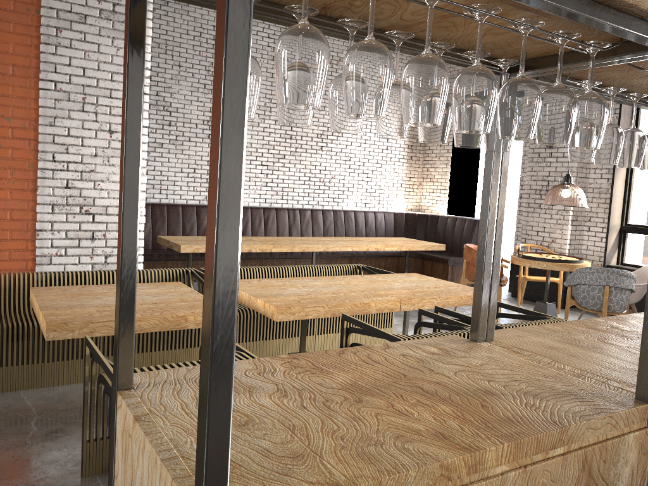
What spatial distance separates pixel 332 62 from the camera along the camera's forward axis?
32.1 feet

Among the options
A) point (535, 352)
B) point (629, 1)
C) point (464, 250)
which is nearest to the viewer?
point (629, 1)

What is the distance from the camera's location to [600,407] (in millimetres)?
1376

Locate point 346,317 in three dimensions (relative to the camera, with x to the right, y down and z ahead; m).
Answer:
(0.14, 0.55, 3.60)

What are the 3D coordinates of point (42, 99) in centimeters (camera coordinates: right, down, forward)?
(-218, -102, 435)

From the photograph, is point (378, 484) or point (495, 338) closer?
point (378, 484)

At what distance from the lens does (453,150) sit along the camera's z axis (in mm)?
10455

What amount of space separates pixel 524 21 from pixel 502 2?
71 millimetres

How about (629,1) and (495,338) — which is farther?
(495,338)

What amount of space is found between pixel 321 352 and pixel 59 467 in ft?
6.61

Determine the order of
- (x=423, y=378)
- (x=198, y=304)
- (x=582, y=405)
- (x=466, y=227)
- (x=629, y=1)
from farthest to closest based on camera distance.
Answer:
(x=466, y=227)
(x=198, y=304)
(x=423, y=378)
(x=582, y=405)
(x=629, y=1)

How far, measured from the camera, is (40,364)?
3.92 metres

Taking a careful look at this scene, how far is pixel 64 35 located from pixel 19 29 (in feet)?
1.01

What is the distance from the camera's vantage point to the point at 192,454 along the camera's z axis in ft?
3.33

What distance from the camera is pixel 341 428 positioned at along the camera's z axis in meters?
1.17

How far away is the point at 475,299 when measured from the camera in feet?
6.30

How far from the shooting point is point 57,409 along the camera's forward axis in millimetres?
3612

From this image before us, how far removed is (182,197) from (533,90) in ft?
25.6

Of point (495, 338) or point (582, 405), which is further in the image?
point (495, 338)

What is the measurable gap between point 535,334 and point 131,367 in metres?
1.46

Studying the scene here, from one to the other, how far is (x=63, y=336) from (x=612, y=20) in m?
2.75

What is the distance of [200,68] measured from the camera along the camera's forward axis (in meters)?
8.57

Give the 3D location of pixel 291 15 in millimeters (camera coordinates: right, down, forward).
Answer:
(-80, -531, 1380)
